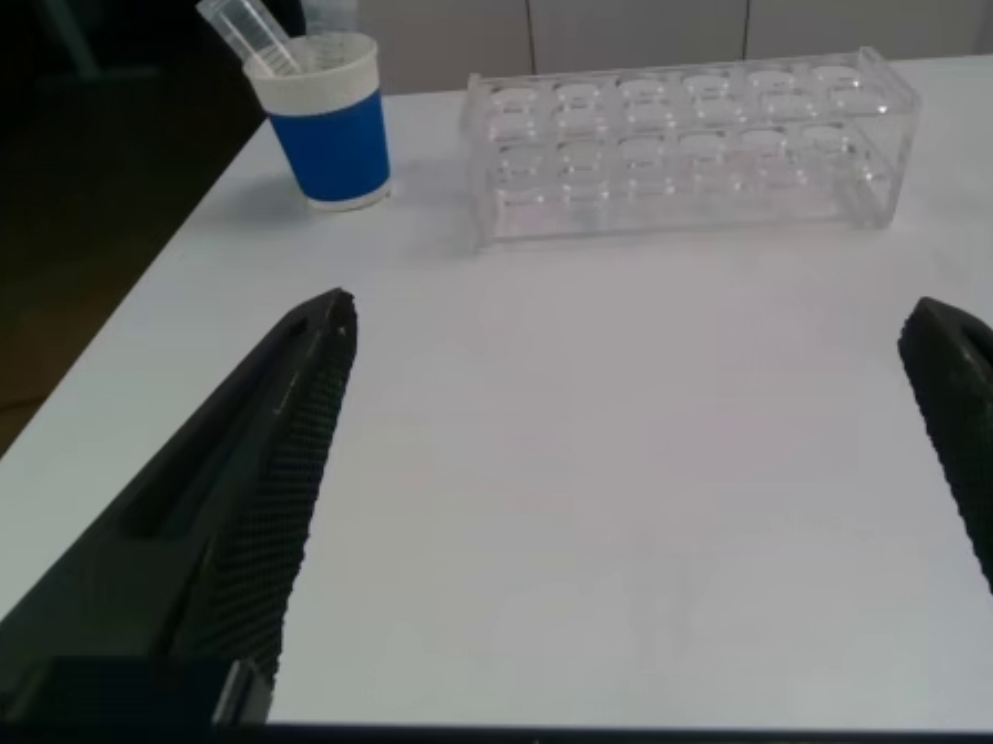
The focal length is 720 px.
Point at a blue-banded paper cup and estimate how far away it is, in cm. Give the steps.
Pixel: (320, 105)
Endpoints: (314, 71), (351, 208)
Size in pixels = √((351 - 314)² + (208 - 71)²) = 142 px
Physical size ≈ 8.7 cm
Depth = focal length × physical size / size in pixels = 720 × 8.7 / 142 = 44.1 cm
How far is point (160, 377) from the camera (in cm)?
34.9
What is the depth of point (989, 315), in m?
0.341
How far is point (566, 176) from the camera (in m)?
0.397
